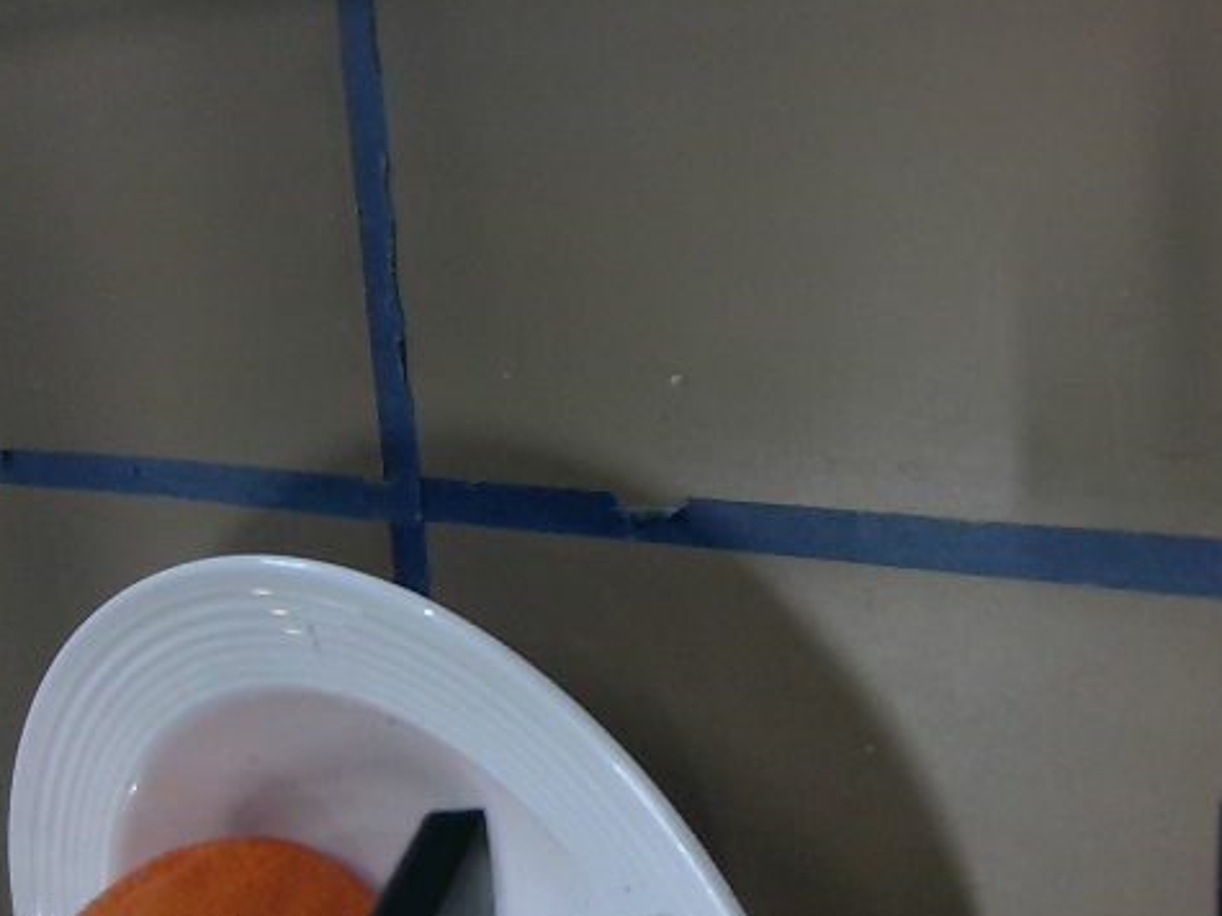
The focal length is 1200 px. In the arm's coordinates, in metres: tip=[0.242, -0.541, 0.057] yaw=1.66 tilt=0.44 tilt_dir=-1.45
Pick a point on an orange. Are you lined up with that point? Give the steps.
Orange: at (219, 912)
Spot straight below the gripper: (968, 683)
Offset right in the picture ≈ -0.151 m
Offset up in the picture ≈ -0.060 m
Picture right, in the arm's axes = (cos(yaw), sin(yaw)) = (cos(1.66), sin(1.66)) = (-0.089, 0.996)
Picture up, in the arm's axes = (-sin(yaw), cos(yaw)) = (-0.996, -0.089)
Move = offset right * picture right + offset up * picture up = -0.151 * (-0.089, 0.996) + (-0.060) * (-0.996, -0.089) = (0.073, -0.145) m
Target = tip + move = (0.242, -0.541) + (0.073, -0.145) = (0.315, -0.686) m
Distance to move = sqrt(0.073^2 + (-0.145)^2) = 0.162 m
Lined up (within 0.02 m)? 0.162 >= 0.02, so no
